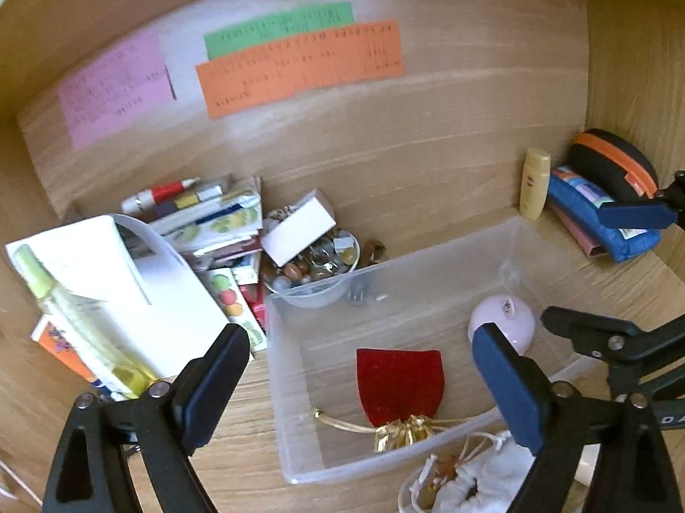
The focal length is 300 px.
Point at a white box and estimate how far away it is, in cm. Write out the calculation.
Position in the image: (298, 227)
Edges: (289, 216), (310, 243)
Size in pixels = √((310 − 289)² + (243 − 216)²) = 34 px
Real size ≈ 3.3 cm
Distance from the camera = focal length × real size / size in pixels = 300 × 3.3 / 34 = 29.1 cm
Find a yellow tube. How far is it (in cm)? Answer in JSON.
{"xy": [533, 183], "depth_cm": 36.0}
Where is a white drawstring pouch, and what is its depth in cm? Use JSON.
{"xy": [465, 491], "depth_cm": 11.8}
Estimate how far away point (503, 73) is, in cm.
30.2
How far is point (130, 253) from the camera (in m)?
0.180
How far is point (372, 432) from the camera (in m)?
0.192
